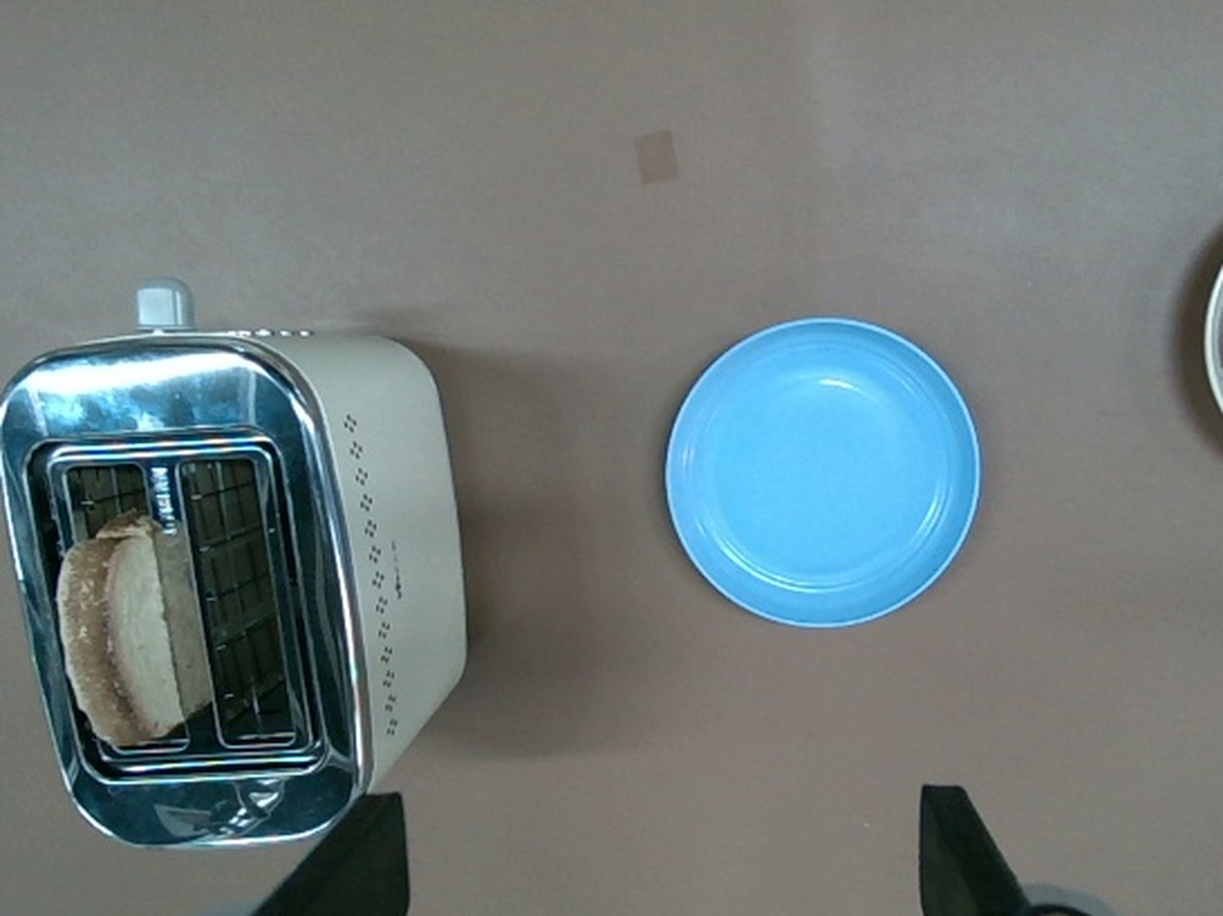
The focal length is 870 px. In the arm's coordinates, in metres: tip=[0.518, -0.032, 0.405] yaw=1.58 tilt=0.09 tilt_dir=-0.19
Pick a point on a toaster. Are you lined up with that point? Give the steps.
Toaster: at (281, 451)
Going straight down, the gripper lands at: (719, 461)
Error right in the image ~ -0.194 m
Error up in the image ~ 0.037 m
Image right, in the arm's axes = (cos(yaw), sin(yaw)) = (cos(1.58), sin(1.58)) = (-0.009, 1.000)
Image up, in the arm's axes = (-sin(yaw), cos(yaw)) = (-1.000, -0.009)
Move = error right * image right + error up * image up = -0.194 * (-0.009, 1.000) + 0.037 * (-1.000, -0.009) = (-0.035, -0.194) m
Goal = tip + move = (0.518, -0.032) + (-0.035, -0.194) = (0.483, -0.226) m
Length of the move = sqrt((-0.035)**2 + (-0.194)**2) = 0.197 m
Lined up (within 0.02 m)? 0.197 >= 0.02, so no
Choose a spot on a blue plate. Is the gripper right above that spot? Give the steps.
Blue plate: at (823, 455)
Going straight down, the gripper lands at: (719, 461)
Error right in the image ~ 0.067 m
Error up in the image ~ 0.002 m
Image right, in the arm's axes = (cos(yaw), sin(yaw)) = (cos(1.58), sin(1.58)) = (-0.009, 1.000)
Image up, in the arm's axes = (-sin(yaw), cos(yaw)) = (-1.000, -0.009)
Move = error right * image right + error up * image up = 0.067 * (-0.009, 1.000) + 0.002 * (-1.000, -0.009) = (-0.003, 0.067) m
Goal = tip + move = (0.518, -0.032) + (-0.003, 0.067) = (0.515, 0.035) m
Length of the move = sqrt((-0.003)**2 + 0.067**2) = 0.067 m
Lined up (within 0.02 m)? 0.067 >= 0.02, so no
